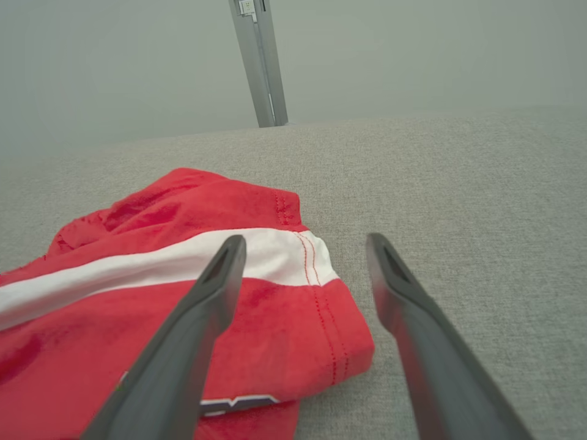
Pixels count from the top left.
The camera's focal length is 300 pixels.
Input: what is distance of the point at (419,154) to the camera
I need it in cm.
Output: Roughly 27.3 cm
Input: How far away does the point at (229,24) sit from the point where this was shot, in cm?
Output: Roughly 54.7 cm
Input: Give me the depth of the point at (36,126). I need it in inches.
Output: Roughly 28.3 in
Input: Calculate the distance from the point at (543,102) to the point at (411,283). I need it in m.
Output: Roughly 0.688 m
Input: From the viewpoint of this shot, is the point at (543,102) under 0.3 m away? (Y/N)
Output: N
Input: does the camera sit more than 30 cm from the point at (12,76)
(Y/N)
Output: Y
